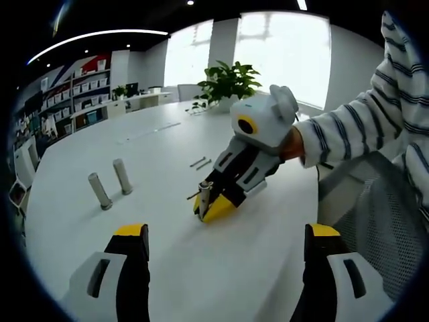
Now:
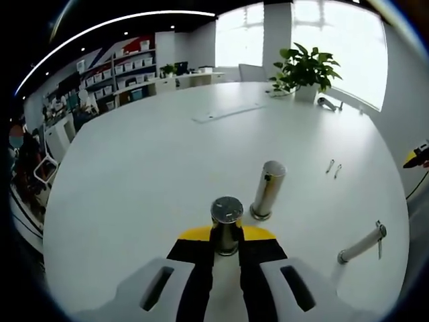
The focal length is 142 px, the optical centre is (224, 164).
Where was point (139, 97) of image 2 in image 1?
[93, 120]
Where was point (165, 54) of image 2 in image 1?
[119, 75]
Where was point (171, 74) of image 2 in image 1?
[122, 96]
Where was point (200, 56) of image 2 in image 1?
[152, 76]
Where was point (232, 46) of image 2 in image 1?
[180, 65]
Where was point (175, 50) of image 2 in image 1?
[129, 70]
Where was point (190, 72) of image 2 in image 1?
[139, 93]
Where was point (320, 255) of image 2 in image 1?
[153, 216]
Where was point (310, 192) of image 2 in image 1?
[165, 179]
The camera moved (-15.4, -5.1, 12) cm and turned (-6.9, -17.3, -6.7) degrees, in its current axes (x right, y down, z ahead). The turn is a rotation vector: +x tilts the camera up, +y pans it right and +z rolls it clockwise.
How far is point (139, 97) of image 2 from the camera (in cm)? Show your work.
Match in image 1: (93, 120)
Lens distortion: too large to triangulate
Depth by eye ≈ 359.0 cm
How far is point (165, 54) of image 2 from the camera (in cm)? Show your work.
Match in image 1: (119, 75)
Lens distortion: too large to triangulate
Depth by eye ≈ 353.4 cm
